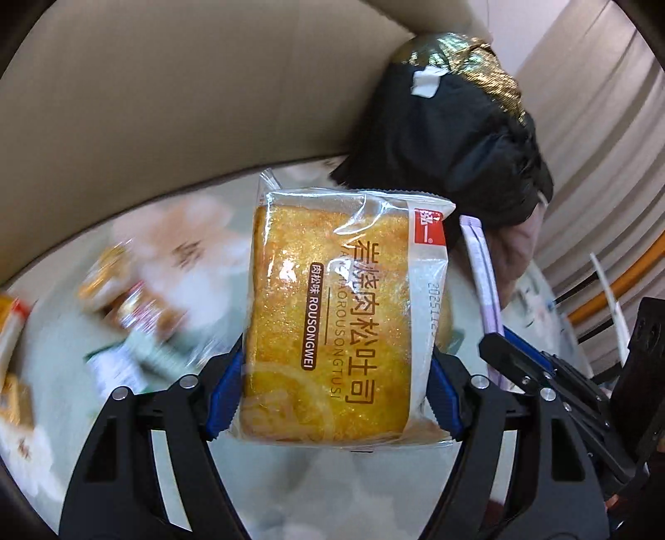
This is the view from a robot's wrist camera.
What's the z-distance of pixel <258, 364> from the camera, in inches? ~3.3in
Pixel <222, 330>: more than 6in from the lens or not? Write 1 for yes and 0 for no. 1
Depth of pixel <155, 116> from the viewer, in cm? ~18.9cm
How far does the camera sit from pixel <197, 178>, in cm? ~31.1cm
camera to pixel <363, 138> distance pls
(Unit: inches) ~16.6in
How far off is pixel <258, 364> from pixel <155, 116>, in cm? ~27.6cm
